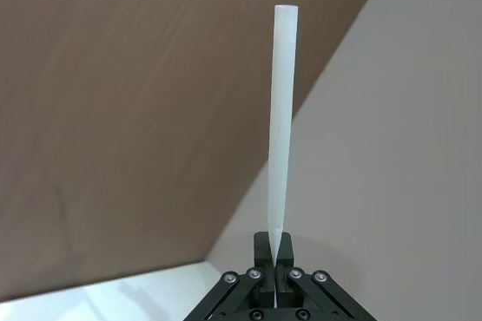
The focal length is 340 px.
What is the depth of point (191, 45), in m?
0.43
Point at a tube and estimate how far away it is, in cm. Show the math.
Location: (280, 145)
Edges: (272, 262), (286, 5)
Size in the image = √((286 − 272)² + (262 − 5)²) = 257 px
Real size ≈ 11.4 cm
Distance = focal length × real size / size in the image = 340 × 11.4 / 257 = 15.1 cm
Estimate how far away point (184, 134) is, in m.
0.52
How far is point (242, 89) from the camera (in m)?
0.57
